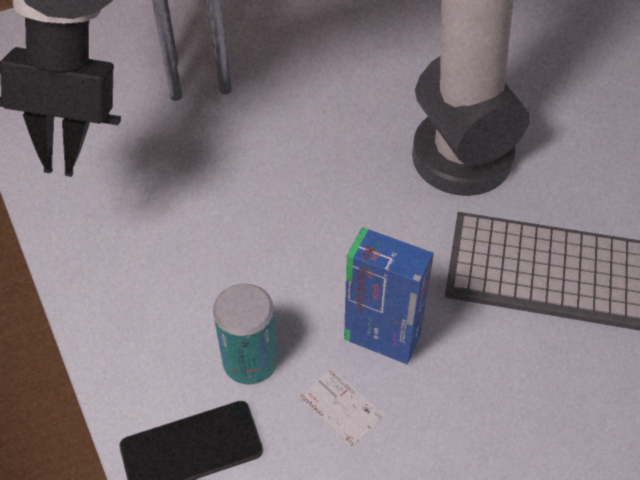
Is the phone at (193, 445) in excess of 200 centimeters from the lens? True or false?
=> False
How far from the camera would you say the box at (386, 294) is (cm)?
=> 99.5 centimeters
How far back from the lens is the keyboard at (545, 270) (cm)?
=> 115.1 centimeters
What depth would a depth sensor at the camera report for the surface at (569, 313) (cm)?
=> 112.0 centimeters
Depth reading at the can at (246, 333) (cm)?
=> 98.3 centimeters
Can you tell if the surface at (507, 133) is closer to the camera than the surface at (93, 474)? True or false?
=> True
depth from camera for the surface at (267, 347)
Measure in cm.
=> 102.6 centimeters
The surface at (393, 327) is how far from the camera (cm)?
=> 104.1 centimeters
